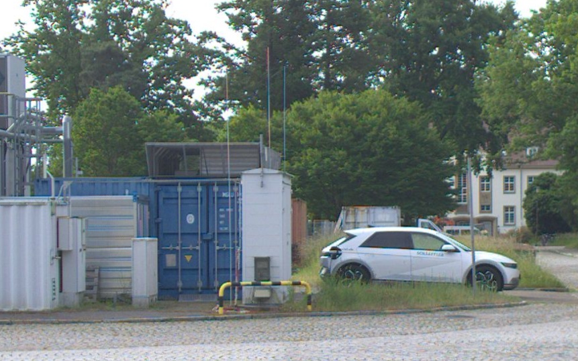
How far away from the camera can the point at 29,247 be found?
42.5 meters

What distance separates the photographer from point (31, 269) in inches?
1675

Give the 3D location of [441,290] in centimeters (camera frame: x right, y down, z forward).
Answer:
(316, 227, 4777)

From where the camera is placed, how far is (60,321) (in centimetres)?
4087

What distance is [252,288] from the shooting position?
48.3m

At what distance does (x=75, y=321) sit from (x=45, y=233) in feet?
7.55

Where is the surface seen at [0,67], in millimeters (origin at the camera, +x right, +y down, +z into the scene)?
(-6577, -2565, 52472)

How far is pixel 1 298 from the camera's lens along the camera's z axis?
42436 mm

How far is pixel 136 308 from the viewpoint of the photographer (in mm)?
43348

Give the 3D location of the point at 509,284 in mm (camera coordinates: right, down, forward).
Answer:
(4677, 2202, 48797)

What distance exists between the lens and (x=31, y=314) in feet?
137

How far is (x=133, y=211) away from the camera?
1818 inches

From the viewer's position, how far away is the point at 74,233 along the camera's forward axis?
42875 millimetres
